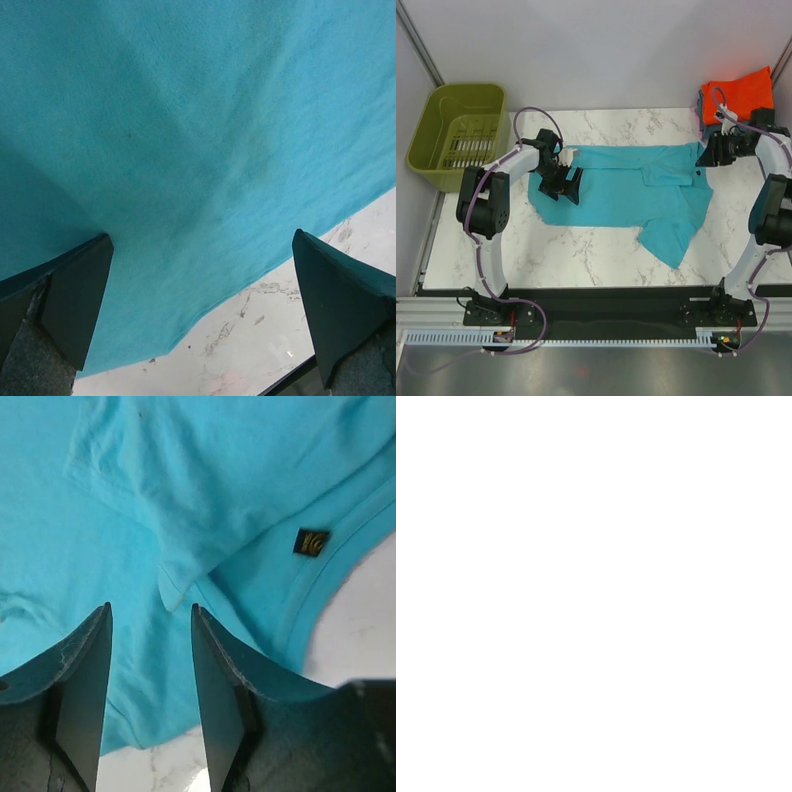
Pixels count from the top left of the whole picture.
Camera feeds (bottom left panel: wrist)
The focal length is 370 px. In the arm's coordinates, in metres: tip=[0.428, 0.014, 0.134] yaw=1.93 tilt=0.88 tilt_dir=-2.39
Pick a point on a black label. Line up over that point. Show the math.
Black label: pixel (312, 541)
Where the gripper would land: (221, 585)
Error right in the picture ≈ 0.056 m
Error up in the picture ≈ 0.030 m
Picture right, in the arm's axes = (cos(yaw), sin(yaw)) = (cos(1.93), sin(1.93)) = (-0.352, 0.936)
Picture up, in the arm's axes = (-sin(yaw), cos(yaw)) = (-0.936, -0.352)
Move = error right * picture right + error up * picture up = 0.056 * (-0.352, 0.936) + 0.030 * (-0.936, -0.352) = (-0.048, 0.042) m
Target = tip + move = (0.428, 0.014) + (-0.048, 0.042) = (0.380, 0.056) m
Length of the move = sqrt((-0.048)^2 + 0.042^2) = 0.064 m
Lined up already (within 0.02 m)? 0.064 >= 0.02, so no
